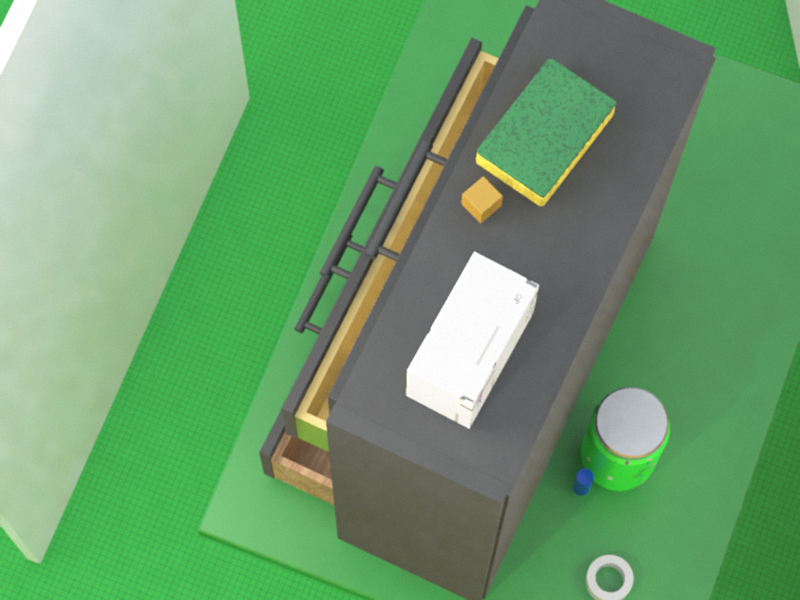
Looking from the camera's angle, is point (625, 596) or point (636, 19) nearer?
point (636, 19)

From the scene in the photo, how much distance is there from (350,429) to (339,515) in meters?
0.364

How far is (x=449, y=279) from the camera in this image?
1898 mm

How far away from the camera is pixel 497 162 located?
1.903 meters

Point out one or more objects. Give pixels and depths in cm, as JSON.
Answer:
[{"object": "cube", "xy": [481, 199], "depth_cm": 189.5}, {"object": "sponge", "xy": [545, 132], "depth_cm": 191.3}]

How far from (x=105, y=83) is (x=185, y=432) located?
0.749m

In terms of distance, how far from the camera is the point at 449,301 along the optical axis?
5.931 feet

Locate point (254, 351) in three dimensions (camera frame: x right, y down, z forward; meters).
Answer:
(-0.211, 0.075, 3.097)

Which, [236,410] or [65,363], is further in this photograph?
[236,410]

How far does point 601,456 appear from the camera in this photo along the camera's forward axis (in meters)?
2.236

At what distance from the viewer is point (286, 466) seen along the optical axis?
2.243m

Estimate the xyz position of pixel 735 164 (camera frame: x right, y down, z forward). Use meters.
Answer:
(0.386, -0.156, 2.458)

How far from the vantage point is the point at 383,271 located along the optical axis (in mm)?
2099

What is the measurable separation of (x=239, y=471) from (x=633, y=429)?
1.445ft

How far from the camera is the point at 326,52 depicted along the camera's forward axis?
324.7cm

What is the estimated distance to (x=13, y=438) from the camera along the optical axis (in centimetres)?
262.0

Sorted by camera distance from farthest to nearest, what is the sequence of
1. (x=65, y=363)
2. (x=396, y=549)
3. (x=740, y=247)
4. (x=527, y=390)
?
(x=65, y=363) > (x=740, y=247) > (x=396, y=549) > (x=527, y=390)

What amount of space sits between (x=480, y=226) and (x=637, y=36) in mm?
238
